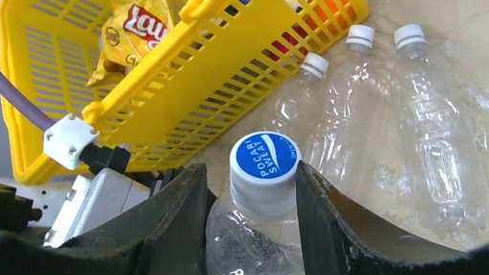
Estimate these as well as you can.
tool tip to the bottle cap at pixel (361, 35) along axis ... 27.6 centimeters
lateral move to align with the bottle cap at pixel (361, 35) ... 12.7 centimeters to the right
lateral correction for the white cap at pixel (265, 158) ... 0.7 centimeters to the right
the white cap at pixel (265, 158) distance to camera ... 15.0 centimeters
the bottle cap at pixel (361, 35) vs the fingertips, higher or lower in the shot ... higher
